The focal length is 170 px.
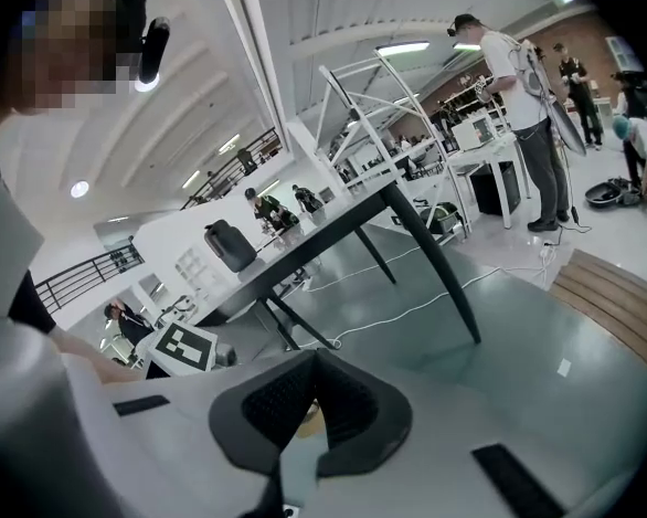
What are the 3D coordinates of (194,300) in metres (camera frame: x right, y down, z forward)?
(-3.580, 1.140, 3.849)

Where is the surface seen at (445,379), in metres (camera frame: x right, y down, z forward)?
(0.468, 0.448, 0.464)

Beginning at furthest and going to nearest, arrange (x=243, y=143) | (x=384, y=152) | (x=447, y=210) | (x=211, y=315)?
(x=243, y=143)
(x=447, y=210)
(x=384, y=152)
(x=211, y=315)

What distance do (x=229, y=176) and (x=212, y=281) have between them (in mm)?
3407

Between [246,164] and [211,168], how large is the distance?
3.44 metres

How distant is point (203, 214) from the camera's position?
3.70m

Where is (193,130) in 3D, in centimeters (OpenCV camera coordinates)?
(-463.8, -475.1, 427.6)

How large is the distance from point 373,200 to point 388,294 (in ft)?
2.82

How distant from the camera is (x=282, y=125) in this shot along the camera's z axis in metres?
2.99

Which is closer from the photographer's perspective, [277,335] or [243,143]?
[277,335]

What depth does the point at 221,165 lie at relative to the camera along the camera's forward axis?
650.4cm

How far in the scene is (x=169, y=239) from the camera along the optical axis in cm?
358.5

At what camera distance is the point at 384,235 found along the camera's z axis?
6.449ft

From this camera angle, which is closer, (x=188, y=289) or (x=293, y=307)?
(x=293, y=307)

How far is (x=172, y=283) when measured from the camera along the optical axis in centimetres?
387.3

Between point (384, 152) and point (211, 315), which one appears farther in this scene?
point (384, 152)

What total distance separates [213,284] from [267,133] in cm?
500.4

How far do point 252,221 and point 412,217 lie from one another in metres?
4.25

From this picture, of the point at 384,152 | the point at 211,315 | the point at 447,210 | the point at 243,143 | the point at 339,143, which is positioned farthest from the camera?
the point at 243,143

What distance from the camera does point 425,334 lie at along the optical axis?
2.242ft

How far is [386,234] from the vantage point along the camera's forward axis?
1948 millimetres

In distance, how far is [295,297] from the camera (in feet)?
6.45

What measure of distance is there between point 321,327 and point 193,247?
440.8 cm
